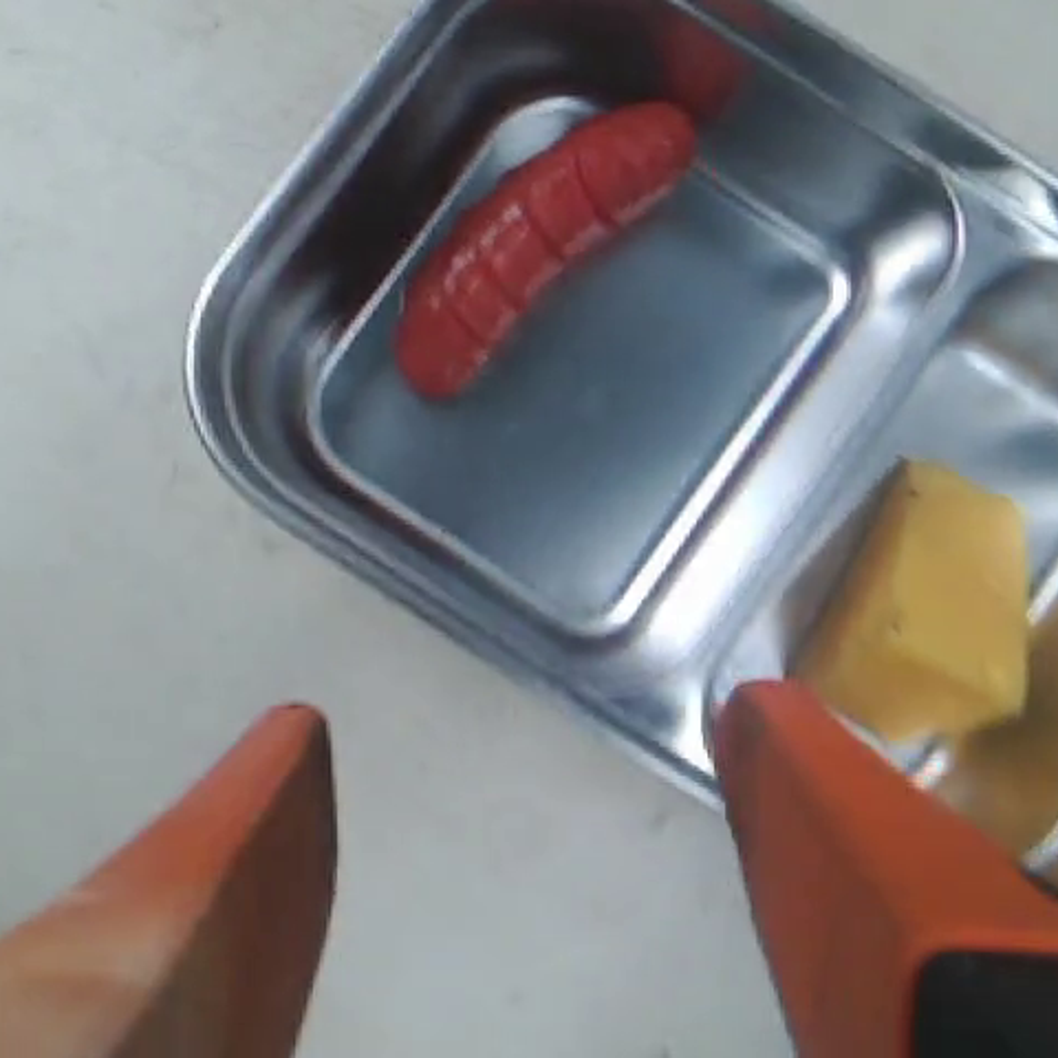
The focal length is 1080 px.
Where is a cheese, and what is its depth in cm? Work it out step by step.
Location: (920, 640)
Edge pixels: (882, 734), (1006, 498)
Size in the image = √((1006 − 882)² + (734 − 498)²) = 267 px
Actual size ≈ 6.2 cm
Depth = focal length × actual size / size in the image = 1080 × 6.2 / 267 = 25.1 cm
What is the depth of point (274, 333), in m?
0.26
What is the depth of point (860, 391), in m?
0.28
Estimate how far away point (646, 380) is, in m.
0.28
